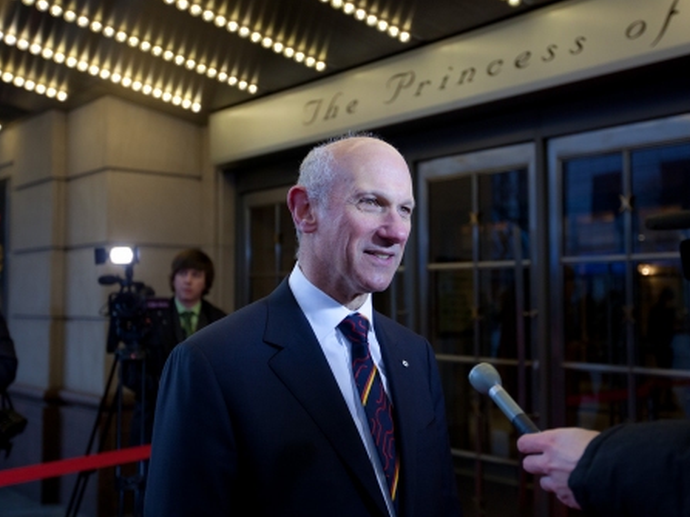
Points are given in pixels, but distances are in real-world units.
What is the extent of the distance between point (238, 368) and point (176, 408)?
14 cm

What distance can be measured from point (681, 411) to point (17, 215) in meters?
5.38

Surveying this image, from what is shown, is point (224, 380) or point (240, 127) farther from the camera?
point (240, 127)

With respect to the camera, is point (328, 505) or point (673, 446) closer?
point (673, 446)

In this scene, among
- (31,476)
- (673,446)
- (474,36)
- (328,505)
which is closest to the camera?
(673,446)

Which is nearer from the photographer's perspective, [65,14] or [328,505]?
[328,505]

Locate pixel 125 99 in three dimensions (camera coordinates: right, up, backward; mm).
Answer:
(-1607, 1168, -5568)

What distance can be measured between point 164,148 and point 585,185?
3281 millimetres

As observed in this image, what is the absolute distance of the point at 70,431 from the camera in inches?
226

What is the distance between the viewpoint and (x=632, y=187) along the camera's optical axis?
3719mm

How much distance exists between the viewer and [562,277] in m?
3.94

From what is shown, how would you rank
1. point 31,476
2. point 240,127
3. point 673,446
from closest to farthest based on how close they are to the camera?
point 673,446, point 31,476, point 240,127

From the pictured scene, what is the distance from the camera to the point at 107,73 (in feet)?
16.3

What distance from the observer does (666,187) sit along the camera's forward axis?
360 cm

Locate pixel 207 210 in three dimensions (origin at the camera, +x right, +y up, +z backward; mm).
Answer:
(-1091, 381, -6015)

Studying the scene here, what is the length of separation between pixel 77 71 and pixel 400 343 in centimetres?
411

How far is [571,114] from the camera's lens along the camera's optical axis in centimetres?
389

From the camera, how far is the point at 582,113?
3845 millimetres

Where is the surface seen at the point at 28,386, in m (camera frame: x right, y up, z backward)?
(-2.55, -1.03, -6.15)

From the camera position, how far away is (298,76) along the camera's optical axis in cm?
500

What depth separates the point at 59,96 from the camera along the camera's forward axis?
5.57 m

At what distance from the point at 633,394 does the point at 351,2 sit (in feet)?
8.08

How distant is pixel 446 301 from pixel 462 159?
865 mm
